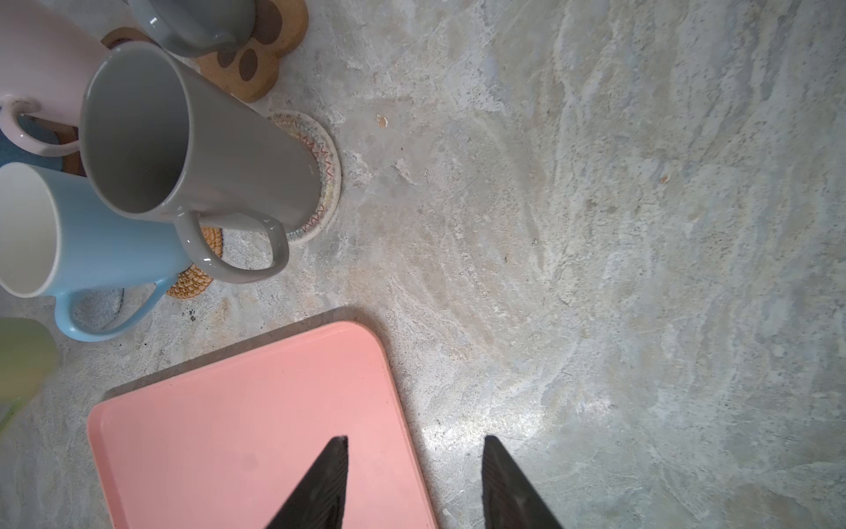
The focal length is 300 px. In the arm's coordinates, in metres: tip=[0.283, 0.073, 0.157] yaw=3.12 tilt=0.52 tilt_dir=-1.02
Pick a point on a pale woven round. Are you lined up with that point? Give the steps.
Pale woven round: at (301, 125)
Where the gripper would land: (459, 346)
Error right in the picture ≈ -0.132 m
Error up in the picture ≈ 0.172 m
Picture right, in the arm's axes = (cos(yaw), sin(yaw)) = (cos(3.12), sin(3.12)) = (-1.000, 0.022)
Picture up, in the arm's axes = (-sin(yaw), cos(yaw)) = (-0.022, -1.000)
Move = error right * picture right + error up * picture up = -0.132 * (-1.000, 0.022) + 0.172 * (-0.022, -1.000) = (0.128, -0.175) m
Goal = tip + move = (0.283, 0.073) + (0.128, -0.175) = (0.411, -0.102) m
Length of the move = sqrt(0.128^2 + (-0.175)^2) = 0.217 m
Lined up (within 0.02 m)? 0.217 >= 0.02, so no
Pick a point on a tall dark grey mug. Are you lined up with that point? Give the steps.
Tall dark grey mug: at (224, 168)
Where the gripper would land: (459, 346)
Error right in the picture ≈ -0.115 m
Error up in the picture ≈ 0.109 m
Picture right, in the arm's axes = (cos(yaw), sin(yaw)) = (cos(3.12), sin(3.12)) = (-1.000, 0.022)
Picture up, in the arm's axes = (-sin(yaw), cos(yaw)) = (-0.022, -1.000)
Move = error right * picture right + error up * picture up = -0.115 * (-1.000, 0.022) + 0.109 * (-0.022, -1.000) = (0.113, -0.112) m
Goal = tip + move = (0.283, 0.073) + (0.113, -0.112) = (0.396, -0.039) m
Length of the move = sqrt(0.113^2 + (-0.112)^2) = 0.159 m
Lined up (within 0.02 m)? 0.159 >= 0.02, so no
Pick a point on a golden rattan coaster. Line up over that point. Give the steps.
Golden rattan coaster: at (192, 281)
Where the gripper would land: (459, 346)
Error right in the picture ≈ -0.266 m
Error up in the picture ≈ 0.048 m
Picture right, in the arm's axes = (cos(yaw), sin(yaw)) = (cos(3.12), sin(3.12)) = (-1.000, 0.022)
Picture up, in the arm's axes = (-sin(yaw), cos(yaw)) = (-0.022, -1.000)
Move = error right * picture right + error up * picture up = -0.266 * (-1.000, 0.022) + 0.048 * (-0.022, -1.000) = (0.265, -0.054) m
Goal = tip + move = (0.283, 0.073) + (0.265, -0.054) = (0.548, 0.019) m
Length of the move = sqrt(0.265^2 + (-0.054)^2) = 0.270 m
Lined up to begin with (within 0.02 m)? 0.270 >= 0.02, so no
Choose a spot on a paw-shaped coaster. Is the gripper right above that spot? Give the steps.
Paw-shaped coaster: at (245, 70)
Where the gripper would land: (459, 346)
Error right in the picture ≈ -0.187 m
Error up in the picture ≈ 0.224 m
Picture right, in the arm's axes = (cos(yaw), sin(yaw)) = (cos(3.12), sin(3.12)) = (-1.000, 0.022)
Picture up, in the arm's axes = (-sin(yaw), cos(yaw)) = (-0.022, -1.000)
Move = error right * picture right + error up * picture up = -0.187 * (-1.000, 0.022) + 0.224 * (-0.022, -1.000) = (0.182, -0.228) m
Goal = tip + move = (0.283, 0.073) + (0.182, -0.228) = (0.465, -0.155) m
Length of the move = sqrt(0.182^2 + (-0.228)^2) = 0.292 m
Lined up (within 0.02 m)? 0.292 >= 0.02, so no
